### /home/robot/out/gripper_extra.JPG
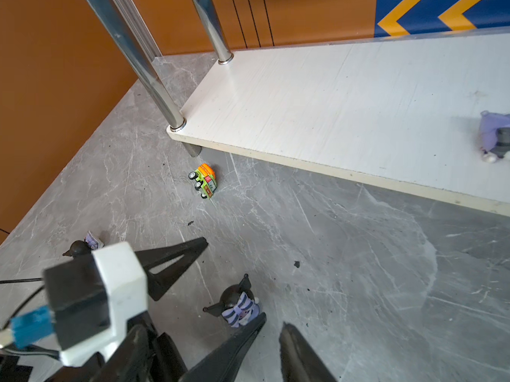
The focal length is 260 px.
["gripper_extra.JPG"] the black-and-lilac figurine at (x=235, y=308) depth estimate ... 9.6 inches
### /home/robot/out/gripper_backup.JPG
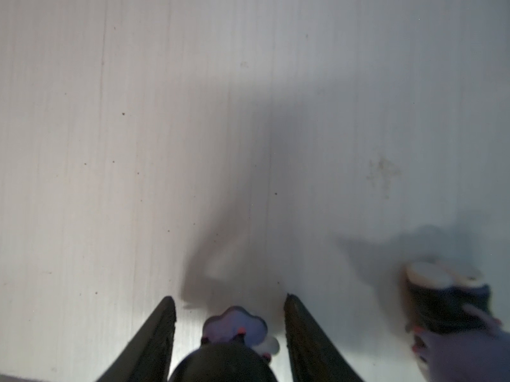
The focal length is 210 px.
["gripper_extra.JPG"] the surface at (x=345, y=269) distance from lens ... 11.5 inches
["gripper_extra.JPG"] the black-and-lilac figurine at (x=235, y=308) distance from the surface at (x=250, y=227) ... 4.8 inches
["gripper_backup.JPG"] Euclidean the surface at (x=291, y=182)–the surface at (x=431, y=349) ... 3.0 inches
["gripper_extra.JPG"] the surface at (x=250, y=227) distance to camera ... 13.8 inches
